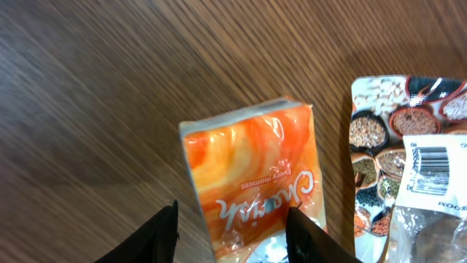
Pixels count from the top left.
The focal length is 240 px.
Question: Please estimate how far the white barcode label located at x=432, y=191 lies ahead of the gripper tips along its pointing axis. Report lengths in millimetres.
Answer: 16 millimetres more.

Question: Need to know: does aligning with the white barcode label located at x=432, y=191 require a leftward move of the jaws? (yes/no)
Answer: no

